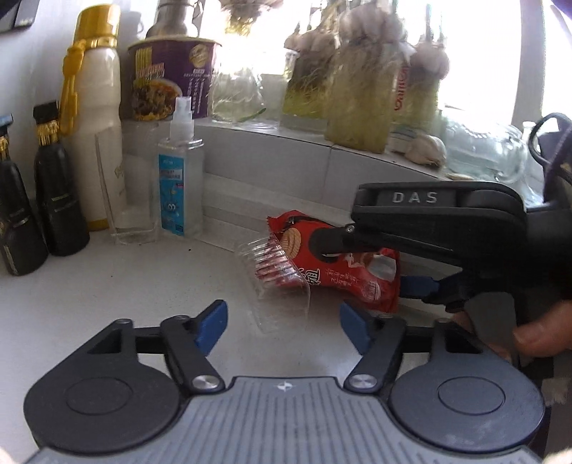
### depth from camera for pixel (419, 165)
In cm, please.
About 18.7 centimeters.

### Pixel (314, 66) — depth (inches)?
About 7.3 inches.

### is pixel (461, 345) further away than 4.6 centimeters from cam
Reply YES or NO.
YES.

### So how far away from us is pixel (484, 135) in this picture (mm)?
About 169 millimeters.

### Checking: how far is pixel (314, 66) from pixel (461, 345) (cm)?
About 21.8 centimeters.

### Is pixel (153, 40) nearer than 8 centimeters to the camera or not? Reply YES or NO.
NO.

